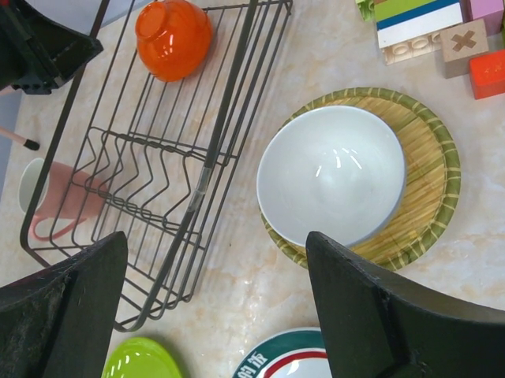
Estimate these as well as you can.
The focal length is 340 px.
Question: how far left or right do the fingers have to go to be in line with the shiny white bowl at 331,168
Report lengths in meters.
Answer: I'd say 0.102 m right.

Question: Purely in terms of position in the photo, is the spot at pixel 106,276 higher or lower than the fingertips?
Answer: The spot at pixel 106,276 is lower in the photo.

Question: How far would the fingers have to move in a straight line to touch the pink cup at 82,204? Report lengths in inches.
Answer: 15.7 in away.

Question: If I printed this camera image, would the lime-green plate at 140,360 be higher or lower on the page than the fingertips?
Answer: In the camera image, the lime-green plate at 140,360 appears lower than the fingertips.

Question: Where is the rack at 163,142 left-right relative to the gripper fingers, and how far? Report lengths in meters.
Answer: 0.085 m left, more or less.

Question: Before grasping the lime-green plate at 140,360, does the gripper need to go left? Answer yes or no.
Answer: yes

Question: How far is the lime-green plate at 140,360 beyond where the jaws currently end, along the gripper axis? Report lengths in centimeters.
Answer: That'd be 3.1 cm.

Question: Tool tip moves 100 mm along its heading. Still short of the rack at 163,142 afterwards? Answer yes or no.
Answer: yes

